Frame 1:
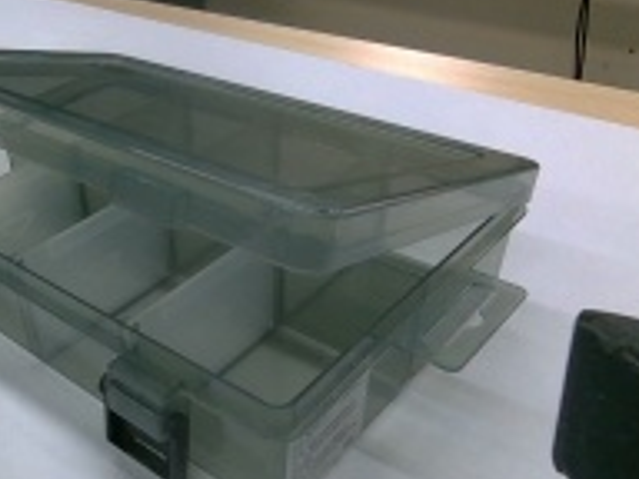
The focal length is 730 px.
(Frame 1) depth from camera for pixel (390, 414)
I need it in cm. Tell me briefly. About 21.7 cm from the camera.
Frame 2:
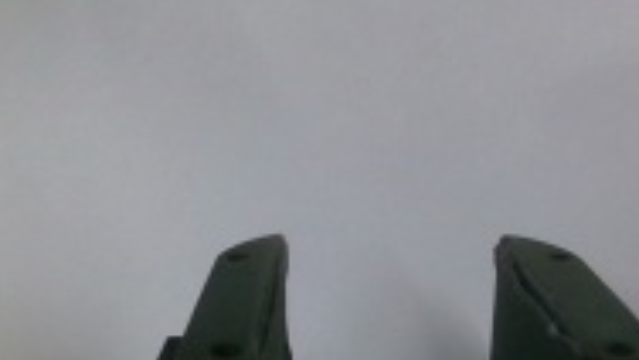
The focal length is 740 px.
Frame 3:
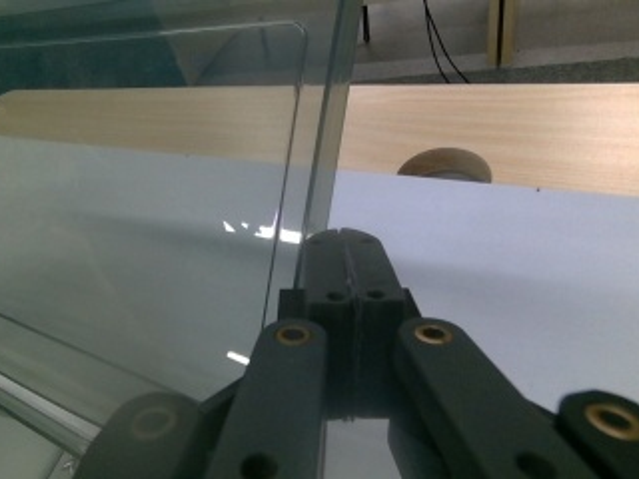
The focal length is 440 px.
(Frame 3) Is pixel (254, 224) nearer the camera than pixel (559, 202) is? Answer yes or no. yes
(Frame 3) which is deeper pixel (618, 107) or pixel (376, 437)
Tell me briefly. Pixel (618, 107) is the more distant one.
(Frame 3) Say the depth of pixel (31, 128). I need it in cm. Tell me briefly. Roughly 17.6 cm from the viewpoint.
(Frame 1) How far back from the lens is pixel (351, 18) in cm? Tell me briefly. Approximately 165.8 cm.
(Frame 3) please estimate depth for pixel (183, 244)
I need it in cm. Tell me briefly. 15.4 cm, roughly.
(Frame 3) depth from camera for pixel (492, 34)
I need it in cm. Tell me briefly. That's 126.2 cm.
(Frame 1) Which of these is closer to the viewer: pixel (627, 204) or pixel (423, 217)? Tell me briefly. Pixel (423, 217) sits closer.
